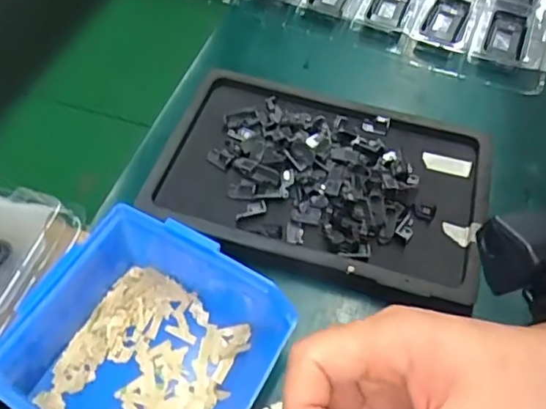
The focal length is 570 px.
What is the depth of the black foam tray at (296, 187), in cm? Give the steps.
Endpoints: (141, 187), (480, 270)
Actual size ~ 26.8 cm
Apparent size = sqrt((480 - 141)**2 + (270 - 187)**2) = 349 px
Distance from the camera = focal length * actual size / apparent size = 570 * 26.8 / 349 = 43.8 cm
